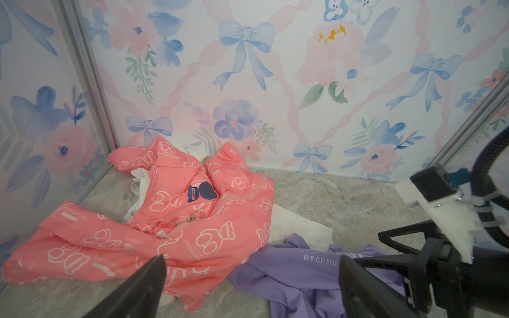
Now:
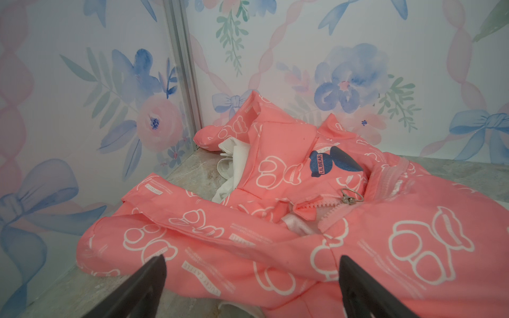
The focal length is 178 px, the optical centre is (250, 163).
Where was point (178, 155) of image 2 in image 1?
[91, 172]
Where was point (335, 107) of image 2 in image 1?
[229, 137]
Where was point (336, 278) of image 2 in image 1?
[167, 257]
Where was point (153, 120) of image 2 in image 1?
[61, 148]
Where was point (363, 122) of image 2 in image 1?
[248, 147]
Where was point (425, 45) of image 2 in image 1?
[276, 107]
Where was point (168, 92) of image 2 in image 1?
[76, 118]
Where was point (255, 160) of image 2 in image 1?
[151, 193]
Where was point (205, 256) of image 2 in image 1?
[107, 259]
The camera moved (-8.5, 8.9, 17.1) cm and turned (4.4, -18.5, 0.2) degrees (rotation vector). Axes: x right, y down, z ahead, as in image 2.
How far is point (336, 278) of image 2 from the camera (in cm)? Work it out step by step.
Same point in image 1: (167, 257)
Lens distortion: small, but non-square pixels can throw off triangulation
Estimated depth ~ 11.4 cm
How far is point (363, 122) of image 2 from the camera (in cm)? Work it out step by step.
Same point in image 1: (248, 147)
Lens distortion: small
Corrected for the turn = (248, 147) rotated by (-4.4, 18.5, -0.2) degrees = (307, 160)
Parallax in x = 307 - 363 = -56 px
Pixels from centre = 307 - 250 = 57 px
Depth = (focal length * move right - pixels from centre * move ahead) / parallax = (178 * (-8.5) - 57 * 17.1) / (-56) = (-1513 - 974.7) / (-56) = -2487.7 / (-56) = 44.4 cm
